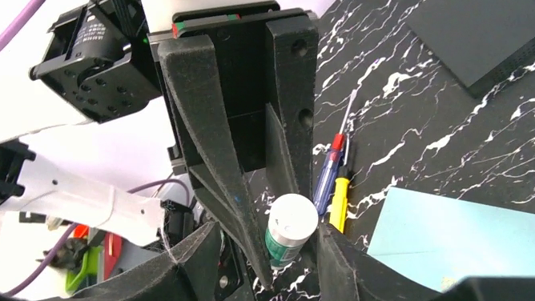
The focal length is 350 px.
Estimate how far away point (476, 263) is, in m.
0.341
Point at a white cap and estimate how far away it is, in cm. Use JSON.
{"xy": [295, 219], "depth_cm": 14.2}
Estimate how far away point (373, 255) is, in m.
0.423
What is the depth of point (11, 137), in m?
0.297
